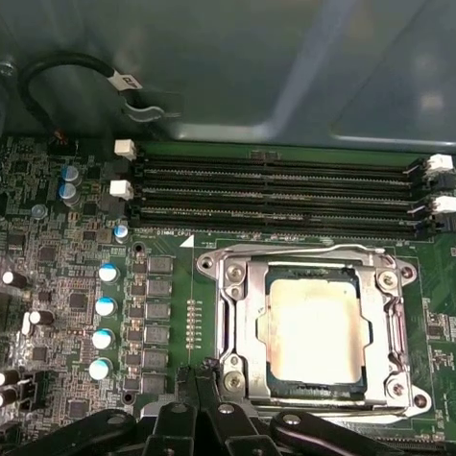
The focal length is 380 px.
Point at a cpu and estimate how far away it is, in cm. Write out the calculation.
Position in the image: (318, 328)
Edge pixels: (257, 331), (368, 331)
Size in pixels = 368 - 257 = 111 px
Actual size ≈ 4.9 cm
Distance from the camera = focal length * actual size / size in pixels = 380 * 4.9 / 111 = 16.8 cm
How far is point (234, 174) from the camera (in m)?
0.190
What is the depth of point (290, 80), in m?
0.152
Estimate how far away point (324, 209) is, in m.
0.185
